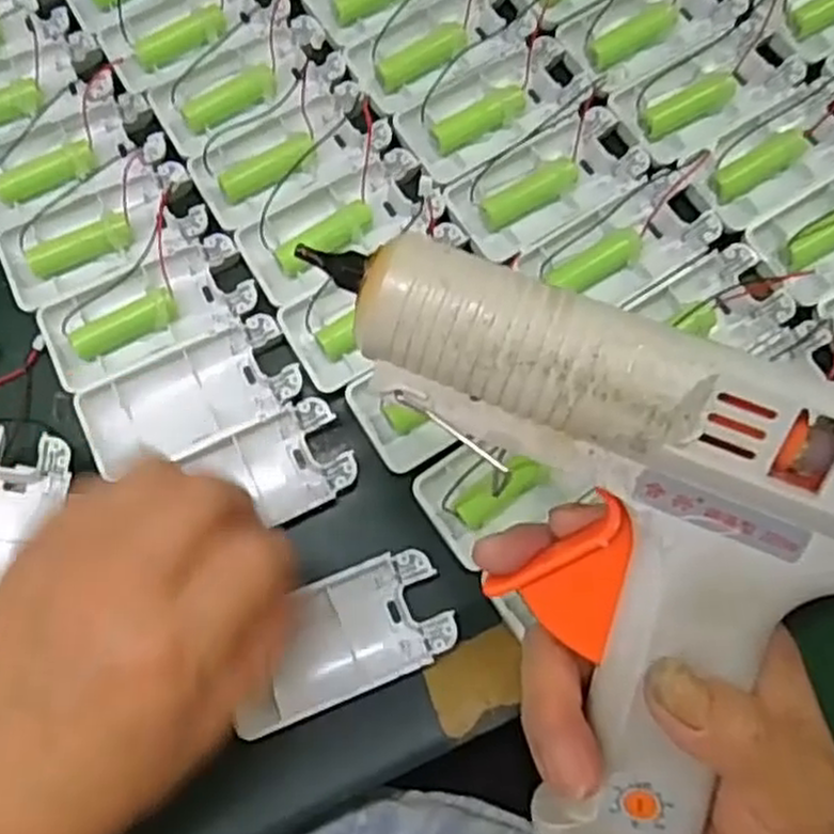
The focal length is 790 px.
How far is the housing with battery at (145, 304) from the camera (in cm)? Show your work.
Endpoints: (58, 378), (255, 292)
Actual span ≈ 9.8 cm
Span in the image = √((255 − 58)² + (378 − 292)²) = 215 px
Distance from the camera = focal length × actual span ÷ span in the image = 790 × 9.8 ÷ 215 = 36.0 cm
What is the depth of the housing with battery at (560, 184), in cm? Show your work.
Endpoints: (472, 246), (637, 148)
Actual span ≈ 9.1 cm
Span in the image = √((637 − 472)² + (246 − 148)²) = 192 px
Distance from the camera = focal length × actual span ÷ span in the image = 790 × 9.1 ÷ 192 = 37.4 cm
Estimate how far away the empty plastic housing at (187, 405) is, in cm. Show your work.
Endpoints: (93, 458), (296, 365)
Actual span ≈ 9.9 cm
Span in the image = √((296 − 93)² + (458 − 365)²) = 223 px
Distance from the camera = focal length × actual span ÷ span in the image = 790 × 9.9 ÷ 223 = 35.1 cm
